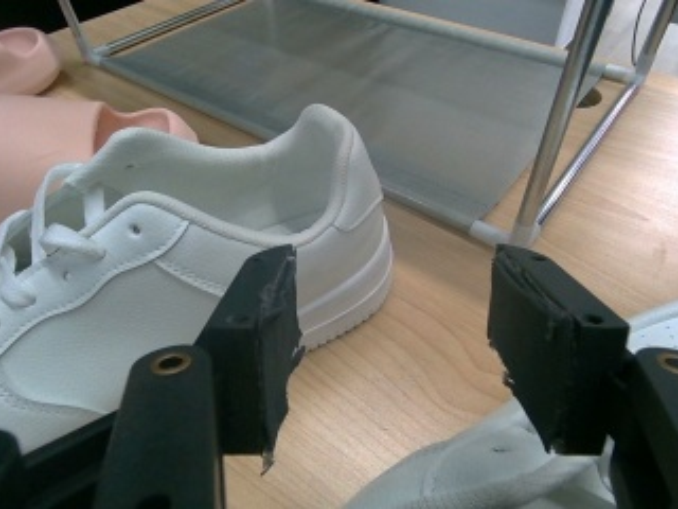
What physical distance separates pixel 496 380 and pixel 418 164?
17.3 centimetres

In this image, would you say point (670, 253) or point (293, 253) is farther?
point (670, 253)

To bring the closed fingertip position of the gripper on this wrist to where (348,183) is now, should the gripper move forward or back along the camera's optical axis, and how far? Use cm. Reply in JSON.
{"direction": "forward", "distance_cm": 8.5}

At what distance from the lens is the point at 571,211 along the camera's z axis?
29.8 centimetres

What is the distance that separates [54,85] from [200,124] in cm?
18.5

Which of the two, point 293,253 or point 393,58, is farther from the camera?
point 393,58

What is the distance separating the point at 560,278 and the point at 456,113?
1.060 feet

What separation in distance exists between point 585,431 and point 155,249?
14.6 centimetres

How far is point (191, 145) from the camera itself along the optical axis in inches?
8.46

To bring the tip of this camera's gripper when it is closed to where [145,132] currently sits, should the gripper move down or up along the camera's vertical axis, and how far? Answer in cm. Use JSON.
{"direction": "up", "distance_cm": 5.8}

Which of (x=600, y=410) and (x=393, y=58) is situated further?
(x=393, y=58)

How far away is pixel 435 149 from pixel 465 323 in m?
0.155

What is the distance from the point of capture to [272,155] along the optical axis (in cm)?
23.4

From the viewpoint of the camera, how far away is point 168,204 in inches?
6.65

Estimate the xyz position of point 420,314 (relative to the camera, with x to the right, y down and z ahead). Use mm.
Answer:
(45, 33, 251)

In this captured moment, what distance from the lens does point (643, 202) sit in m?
0.299

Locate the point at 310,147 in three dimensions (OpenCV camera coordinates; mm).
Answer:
(-14, -52, 223)

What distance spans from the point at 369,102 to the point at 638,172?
21.6cm

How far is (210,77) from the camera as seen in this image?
448 mm

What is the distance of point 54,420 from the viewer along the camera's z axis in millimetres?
177

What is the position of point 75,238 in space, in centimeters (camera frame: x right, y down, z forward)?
(-9.3, -0.6, 16.5)

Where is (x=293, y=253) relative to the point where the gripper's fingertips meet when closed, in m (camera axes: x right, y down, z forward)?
(-0.023, -0.007, -0.006)

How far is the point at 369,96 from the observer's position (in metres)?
0.406

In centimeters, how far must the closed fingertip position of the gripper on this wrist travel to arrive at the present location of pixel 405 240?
18.1

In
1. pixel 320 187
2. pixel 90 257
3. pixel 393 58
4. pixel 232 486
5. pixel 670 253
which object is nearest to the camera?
pixel 90 257

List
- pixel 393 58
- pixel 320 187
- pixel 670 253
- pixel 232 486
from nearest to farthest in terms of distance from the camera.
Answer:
pixel 232 486 < pixel 320 187 < pixel 670 253 < pixel 393 58

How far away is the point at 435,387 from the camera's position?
22.3 cm
